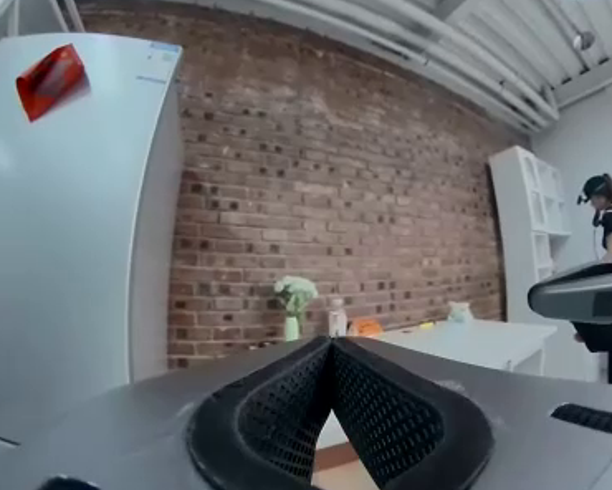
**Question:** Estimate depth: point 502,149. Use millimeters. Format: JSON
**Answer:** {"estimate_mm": 1844}

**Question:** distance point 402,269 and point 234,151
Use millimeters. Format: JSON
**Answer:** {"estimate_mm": 1032}

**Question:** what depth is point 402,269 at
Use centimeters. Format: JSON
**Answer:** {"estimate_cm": 128.8}

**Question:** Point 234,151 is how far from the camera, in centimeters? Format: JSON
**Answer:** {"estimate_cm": 104.6}

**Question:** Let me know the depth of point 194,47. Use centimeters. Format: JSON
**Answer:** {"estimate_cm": 100.6}

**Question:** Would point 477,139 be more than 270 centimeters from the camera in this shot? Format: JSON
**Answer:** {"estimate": false}

